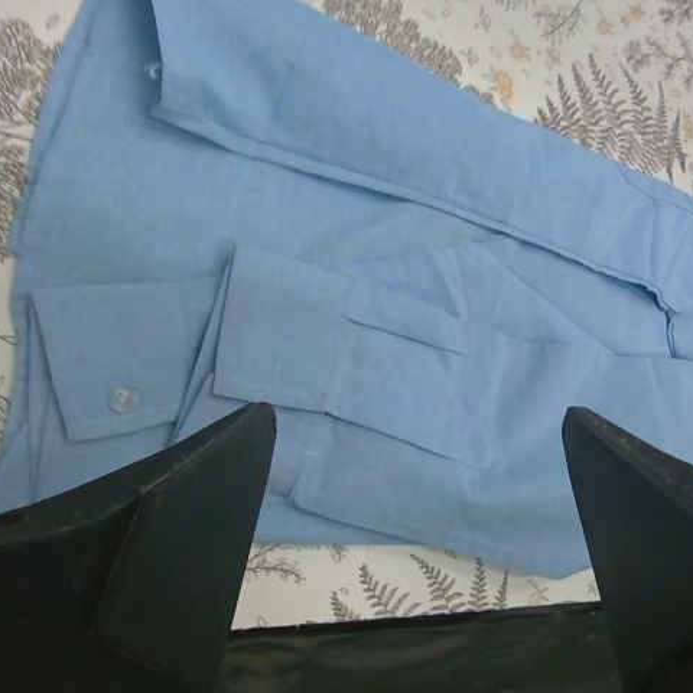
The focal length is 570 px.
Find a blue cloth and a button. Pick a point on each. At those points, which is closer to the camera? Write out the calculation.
Blue cloth: at (275, 215), depth ≈ 27.3 cm
Button: at (123, 397), depth ≈ 23.2 cm
Comparison: 23.2 < 27.3
Closer to the camera: button
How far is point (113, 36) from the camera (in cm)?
24.0
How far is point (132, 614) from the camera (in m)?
0.079
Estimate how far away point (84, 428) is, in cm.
22.4
